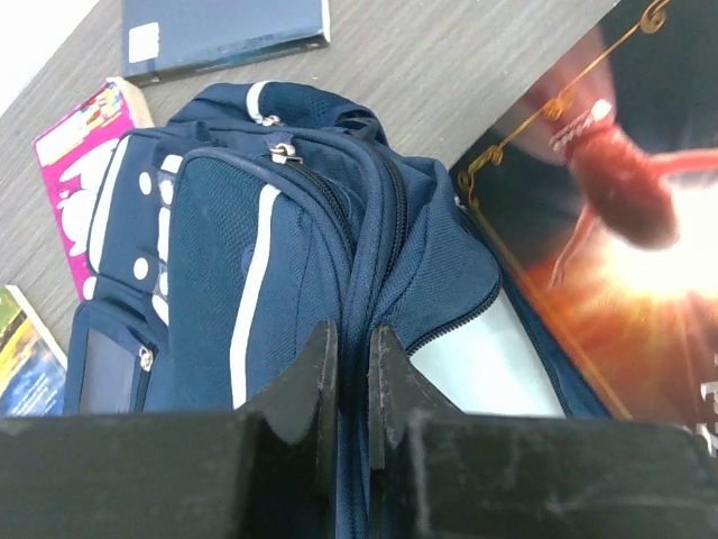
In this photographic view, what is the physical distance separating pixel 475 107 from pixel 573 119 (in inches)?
9.21

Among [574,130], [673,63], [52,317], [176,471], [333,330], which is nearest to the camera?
[176,471]

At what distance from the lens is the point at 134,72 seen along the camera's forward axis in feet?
1.58

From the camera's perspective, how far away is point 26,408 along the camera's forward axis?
19.61 inches

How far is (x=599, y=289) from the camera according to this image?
0.618 feet

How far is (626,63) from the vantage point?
16.4 centimetres

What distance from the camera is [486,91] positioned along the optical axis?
0.40 m

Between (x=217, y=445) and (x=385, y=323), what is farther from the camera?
(x=385, y=323)

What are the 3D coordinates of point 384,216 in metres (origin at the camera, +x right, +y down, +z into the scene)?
(0.008, -0.016, 0.145)

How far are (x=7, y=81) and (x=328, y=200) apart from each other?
599mm

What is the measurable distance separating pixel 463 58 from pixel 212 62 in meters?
0.23

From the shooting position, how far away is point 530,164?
0.19m

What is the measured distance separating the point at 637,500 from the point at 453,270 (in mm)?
124

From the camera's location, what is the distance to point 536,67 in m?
0.39

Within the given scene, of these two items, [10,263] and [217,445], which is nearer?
[217,445]

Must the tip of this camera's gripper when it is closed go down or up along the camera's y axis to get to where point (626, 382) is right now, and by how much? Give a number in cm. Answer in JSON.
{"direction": "down", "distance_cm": 2.6}

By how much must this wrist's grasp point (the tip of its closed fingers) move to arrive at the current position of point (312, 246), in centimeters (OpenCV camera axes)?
(-1.1, -2.6, 0.0)

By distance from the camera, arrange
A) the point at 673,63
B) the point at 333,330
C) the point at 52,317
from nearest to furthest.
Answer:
the point at 333,330, the point at 673,63, the point at 52,317

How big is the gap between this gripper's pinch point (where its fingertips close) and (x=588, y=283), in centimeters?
10.3

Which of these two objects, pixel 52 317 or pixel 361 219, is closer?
pixel 361 219

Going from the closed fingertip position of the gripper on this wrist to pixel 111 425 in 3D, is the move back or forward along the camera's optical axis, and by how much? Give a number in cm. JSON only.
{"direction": "back", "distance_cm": 11.6}

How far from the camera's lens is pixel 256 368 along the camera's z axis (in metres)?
0.17

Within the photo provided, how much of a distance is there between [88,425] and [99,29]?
619 mm

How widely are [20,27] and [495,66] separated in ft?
1.66

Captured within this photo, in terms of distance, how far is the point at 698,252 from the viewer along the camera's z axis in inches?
6.48

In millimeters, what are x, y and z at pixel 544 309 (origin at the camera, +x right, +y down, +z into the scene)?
(79, 17, 205)

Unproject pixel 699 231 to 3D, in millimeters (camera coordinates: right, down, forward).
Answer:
(116, -13, 163)
